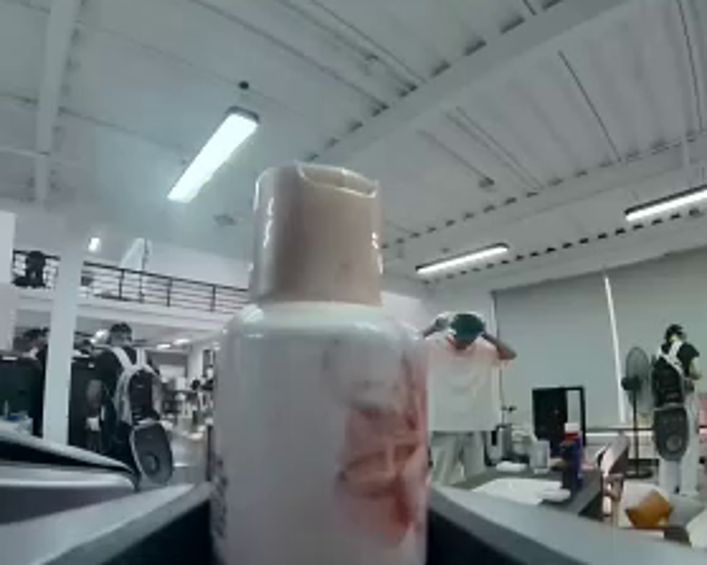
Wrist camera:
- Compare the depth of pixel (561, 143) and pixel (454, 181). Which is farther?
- Pixel (454, 181).
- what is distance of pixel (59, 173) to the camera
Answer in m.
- 2.85 m.
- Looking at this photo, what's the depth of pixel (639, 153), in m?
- 2.81 m.
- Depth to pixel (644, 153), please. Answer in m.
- 2.82 m.
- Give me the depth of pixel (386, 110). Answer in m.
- 2.47 m.
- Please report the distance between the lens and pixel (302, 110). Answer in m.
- 2.46 m.
